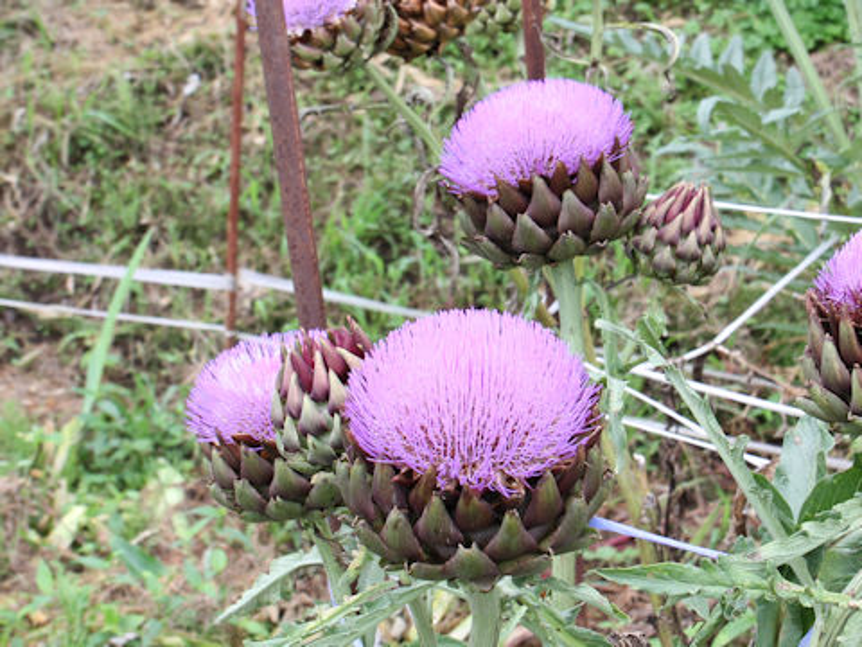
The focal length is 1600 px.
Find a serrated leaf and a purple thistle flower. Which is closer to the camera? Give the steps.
Serrated leaf: pixel (270, 583), depth ≈ 85.9 cm
Purple thistle flower: pixel (471, 399), depth ≈ 69.9 cm
Compare the depths: 69.9 < 85.9
Answer: purple thistle flower
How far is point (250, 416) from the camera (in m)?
0.818
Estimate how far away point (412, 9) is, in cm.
108.5
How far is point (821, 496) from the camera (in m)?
0.788
